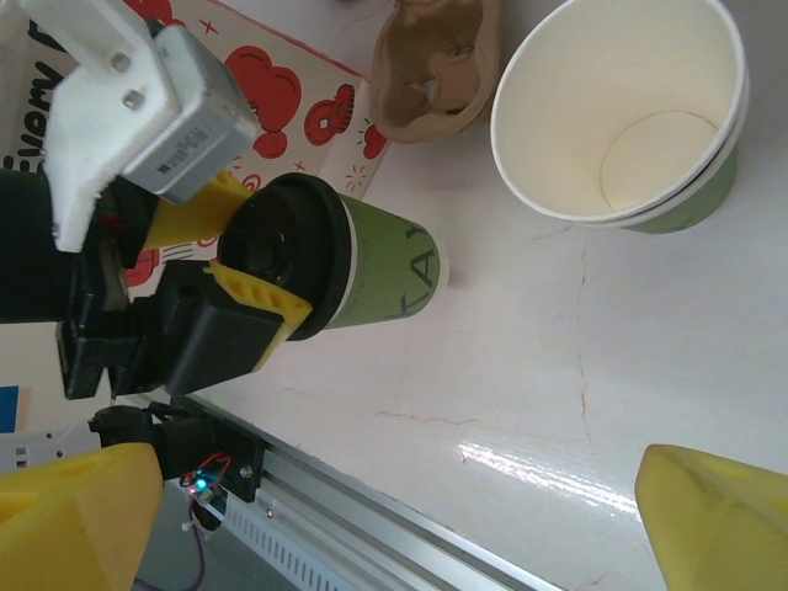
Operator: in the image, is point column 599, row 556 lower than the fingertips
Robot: Yes.
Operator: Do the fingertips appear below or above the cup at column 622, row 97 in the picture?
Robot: Below.
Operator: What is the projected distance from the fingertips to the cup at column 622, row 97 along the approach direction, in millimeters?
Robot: 191 mm.
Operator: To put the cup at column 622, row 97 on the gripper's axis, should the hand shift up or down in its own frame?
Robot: Up.
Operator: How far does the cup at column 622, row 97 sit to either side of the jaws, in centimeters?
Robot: Right: 11.2 cm.
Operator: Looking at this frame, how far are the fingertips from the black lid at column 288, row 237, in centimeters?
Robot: 16.1 cm.
